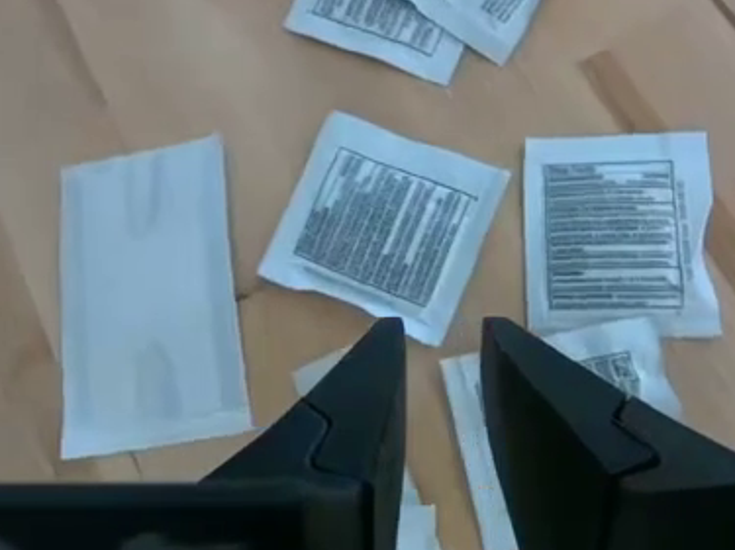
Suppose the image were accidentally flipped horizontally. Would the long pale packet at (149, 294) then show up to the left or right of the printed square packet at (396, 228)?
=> Right.
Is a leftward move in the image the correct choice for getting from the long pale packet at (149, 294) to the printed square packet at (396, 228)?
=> No.
